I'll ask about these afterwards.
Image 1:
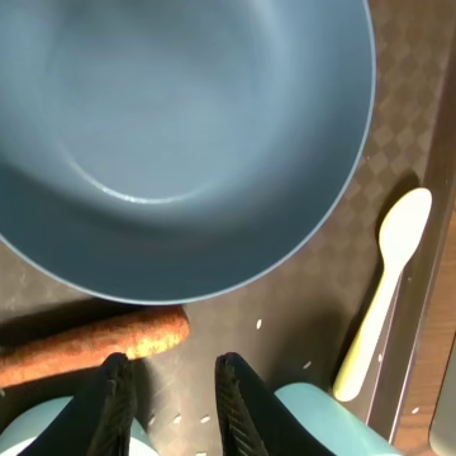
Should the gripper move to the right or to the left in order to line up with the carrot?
left
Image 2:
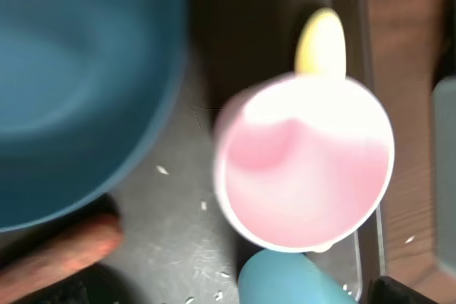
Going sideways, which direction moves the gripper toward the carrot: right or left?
left
